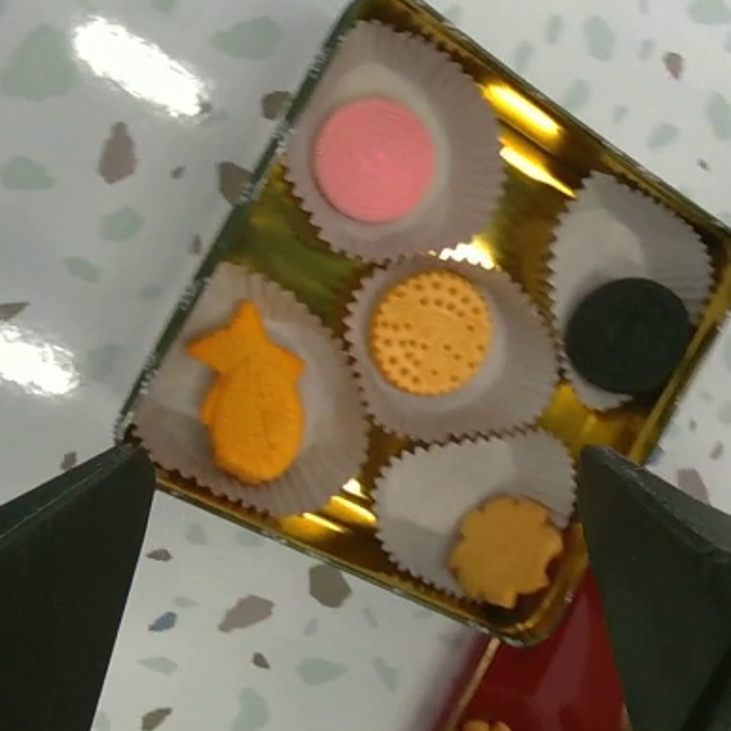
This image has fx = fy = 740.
Looking at the picture, what's the actual width of the yellow cookie located at column 430, row 328 in mm? No need to be exact.

47 mm

hey which is further back, the glossy red tray located at column 555, row 692 or the yellow cookie located at column 430, row 328

the glossy red tray

Measure how far the glossy red tray located at column 555, row 692 and the yellow cookie located at column 430, row 328 are from each other. Report lengths in mm. No need to be exact.

186 mm

